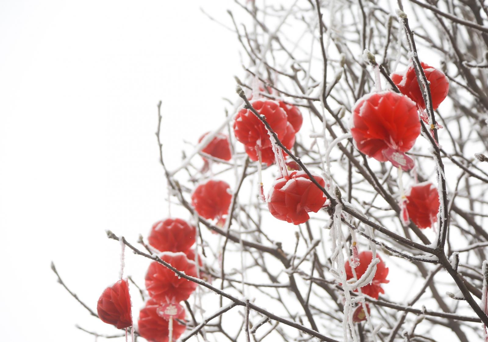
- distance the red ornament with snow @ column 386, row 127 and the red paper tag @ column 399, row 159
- Around 46 mm
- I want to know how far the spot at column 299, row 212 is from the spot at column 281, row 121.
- Around 244 mm
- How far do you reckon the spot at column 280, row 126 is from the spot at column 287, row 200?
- Around 233 mm
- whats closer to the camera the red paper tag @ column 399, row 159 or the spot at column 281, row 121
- The red paper tag @ column 399, row 159
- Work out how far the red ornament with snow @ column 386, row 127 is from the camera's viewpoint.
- Around 872 mm
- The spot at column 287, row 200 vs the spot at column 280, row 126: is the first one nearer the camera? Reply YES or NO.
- YES
